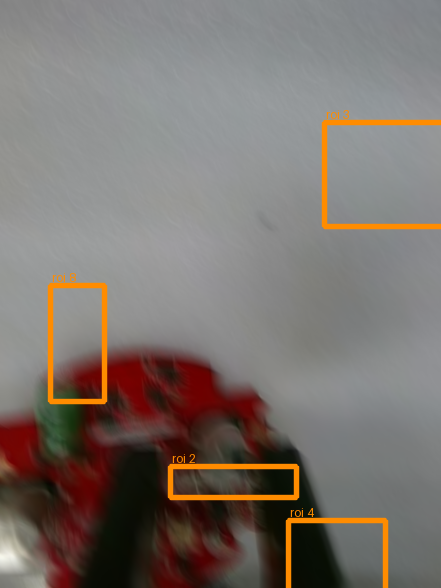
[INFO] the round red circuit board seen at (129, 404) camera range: 11.8 centimeters
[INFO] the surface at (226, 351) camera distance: 12.1 centimeters
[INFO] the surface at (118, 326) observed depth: 11.7 centimeters
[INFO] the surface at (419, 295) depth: 12.1 centimeters
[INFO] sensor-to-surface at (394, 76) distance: 10.3 centimeters
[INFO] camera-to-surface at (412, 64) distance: 10.3 centimeters
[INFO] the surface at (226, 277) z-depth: 11.5 centimeters
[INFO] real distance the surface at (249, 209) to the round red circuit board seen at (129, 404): 7.3 centimeters
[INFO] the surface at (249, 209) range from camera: 11.0 centimeters
